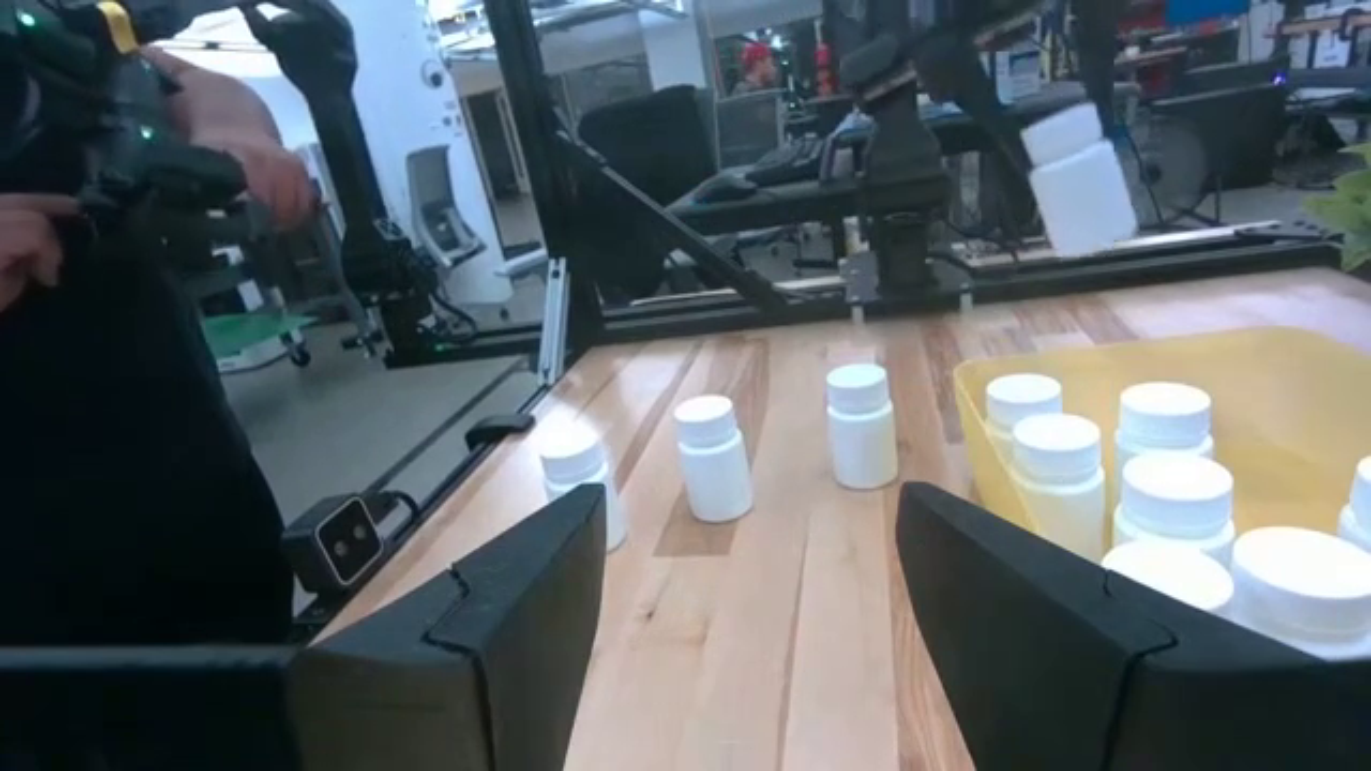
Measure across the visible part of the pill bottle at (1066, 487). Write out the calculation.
Physical size ≈ 3.7 cm
Opposite edges: (1018, 487), (1104, 487)
Size in the image = 1104 - 1018 = 86 px
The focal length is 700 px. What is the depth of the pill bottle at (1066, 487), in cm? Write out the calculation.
Distance = focal length · physical size / size in the image = 700 · 3.7 / 86 = 30.1 cm
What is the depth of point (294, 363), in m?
3.78
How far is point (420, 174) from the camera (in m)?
3.72
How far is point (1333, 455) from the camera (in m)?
0.36
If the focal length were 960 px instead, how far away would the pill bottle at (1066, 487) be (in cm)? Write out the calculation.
Distance = focal length · physical size / size in the image = 960 · 3.7 / 86 = 41.3 cm
